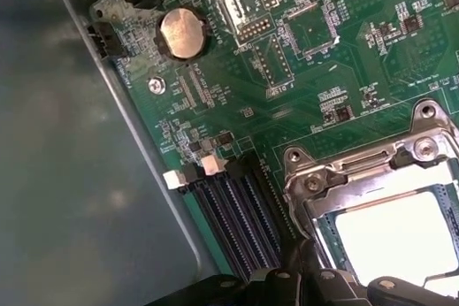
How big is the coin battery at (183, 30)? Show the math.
True size ≈ 2.1 cm
Opposite edges: (173, 9), (195, 56)
Size in the image = sqrt((195 - 173)^2 + (56 - 9)^2) = 52 px
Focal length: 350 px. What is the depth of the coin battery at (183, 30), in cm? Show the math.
Depth = focal length * true size / size in the image = 350 * 2.1 / 52 = 14.1 cm
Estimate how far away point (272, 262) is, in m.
0.168
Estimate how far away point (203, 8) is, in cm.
14.2
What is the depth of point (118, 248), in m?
0.134
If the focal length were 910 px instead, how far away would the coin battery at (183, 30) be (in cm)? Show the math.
Depth = focal length * true size / size in the image = 910 * 2.1 / 52 = 36.8 cm
